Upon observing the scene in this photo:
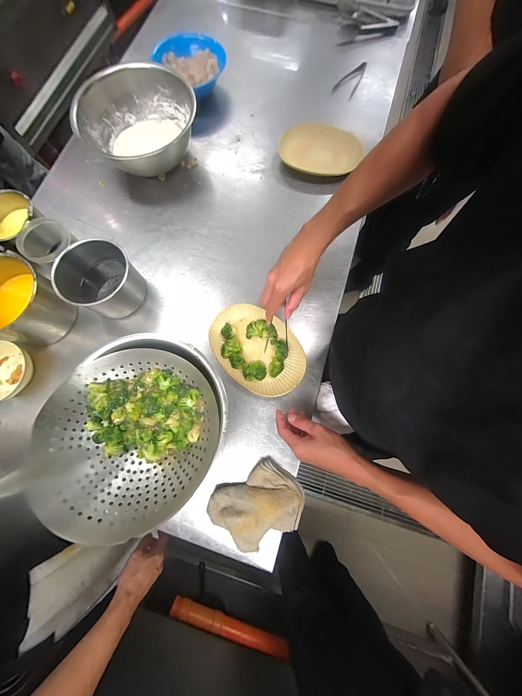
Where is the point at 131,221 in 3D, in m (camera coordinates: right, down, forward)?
(-0.348, -0.341, 0.612)

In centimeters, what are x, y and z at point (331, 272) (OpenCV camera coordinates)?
(18.0, -19.3, 57.6)

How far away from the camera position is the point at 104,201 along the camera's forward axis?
2.048 ft

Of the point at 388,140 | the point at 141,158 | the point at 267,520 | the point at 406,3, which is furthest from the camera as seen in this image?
the point at 406,3

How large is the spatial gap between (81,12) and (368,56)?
1628mm

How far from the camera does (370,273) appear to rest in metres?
1.328

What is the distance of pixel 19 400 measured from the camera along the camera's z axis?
0.504 metres

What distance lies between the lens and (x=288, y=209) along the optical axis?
24.70 inches

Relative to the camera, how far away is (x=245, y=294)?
0.592 metres

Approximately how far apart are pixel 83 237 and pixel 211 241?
0.341 metres

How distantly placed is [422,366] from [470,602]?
1332 millimetres

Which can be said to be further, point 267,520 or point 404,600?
point 404,600

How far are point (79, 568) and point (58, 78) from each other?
7.128ft

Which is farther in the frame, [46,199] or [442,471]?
[46,199]

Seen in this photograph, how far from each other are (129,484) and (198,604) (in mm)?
832

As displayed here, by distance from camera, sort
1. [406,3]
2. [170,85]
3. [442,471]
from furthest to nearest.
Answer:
[406,3]
[170,85]
[442,471]

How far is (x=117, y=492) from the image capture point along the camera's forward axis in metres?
0.384

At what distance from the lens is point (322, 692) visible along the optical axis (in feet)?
1.645

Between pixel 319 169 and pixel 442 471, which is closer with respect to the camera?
pixel 442 471

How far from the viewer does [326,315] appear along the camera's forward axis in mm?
553

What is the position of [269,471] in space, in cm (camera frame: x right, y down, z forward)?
(1.6, 24.8, 45.6)

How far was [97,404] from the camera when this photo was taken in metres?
0.408

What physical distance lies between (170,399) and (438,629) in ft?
4.996
